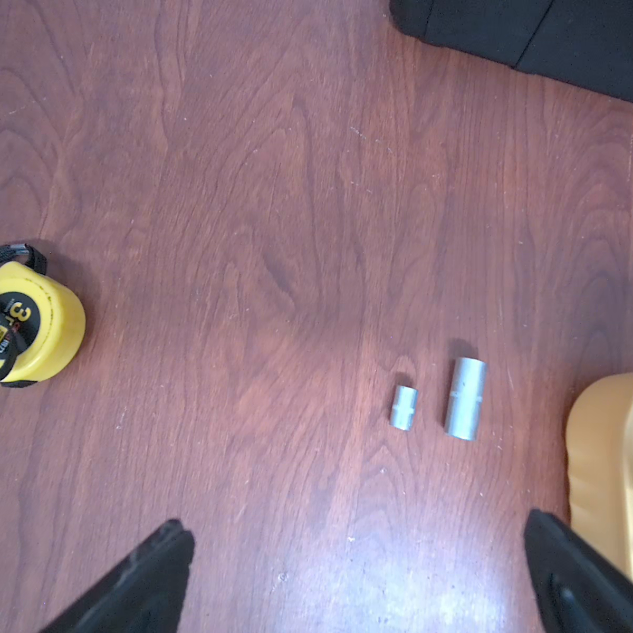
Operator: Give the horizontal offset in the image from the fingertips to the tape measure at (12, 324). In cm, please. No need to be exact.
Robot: Left: 19 centimeters.
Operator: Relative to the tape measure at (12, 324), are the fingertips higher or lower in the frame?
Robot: Lower.
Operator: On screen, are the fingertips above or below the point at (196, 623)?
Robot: Above.
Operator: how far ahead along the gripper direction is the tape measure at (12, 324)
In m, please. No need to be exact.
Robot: 0.11 meters.
